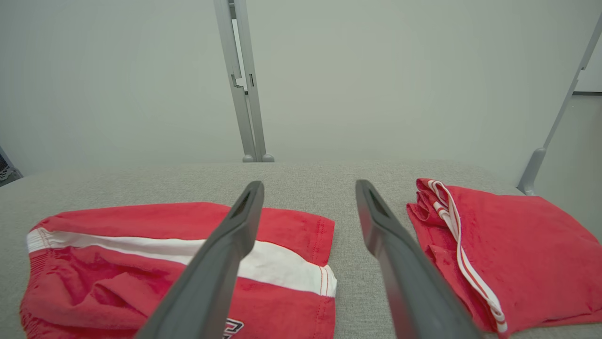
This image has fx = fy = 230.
Find the depth of pixel (151, 139). [cm] Roughly is fine. Number only.

80

Find the depth of pixel (296, 41). [cm] Roughly is fine. Number only.

63

Find the depth of pixel (114, 174). [cm] Roughly is fine. Number only.

47

Find the depth of pixel (342, 316). [cm] Roughly is fine. Number only.

21

Find the depth of pixel (529, 282). [cm] Roughly is fine. Number only.

20

